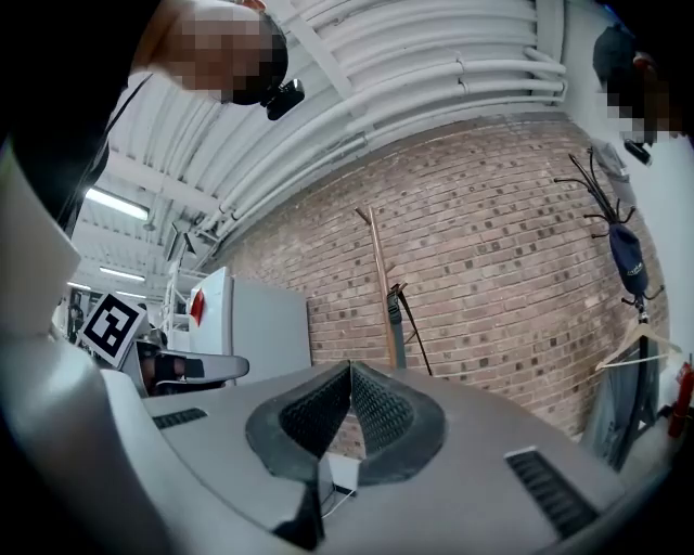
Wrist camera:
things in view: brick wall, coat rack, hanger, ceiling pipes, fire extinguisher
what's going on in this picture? a fisheye view past a gripper shows a room with a brick wall, coat stands, white ceiling pipes and two people at the top corners.
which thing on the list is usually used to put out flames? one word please extinguisher
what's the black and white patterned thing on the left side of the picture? it's a square fiducial marker, kind of like a simple qr code.
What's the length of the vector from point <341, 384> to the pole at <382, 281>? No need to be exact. roughly 510 millimetres
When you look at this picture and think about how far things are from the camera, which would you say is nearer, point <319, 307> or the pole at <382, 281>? I'd say the pole at <382, 281>.
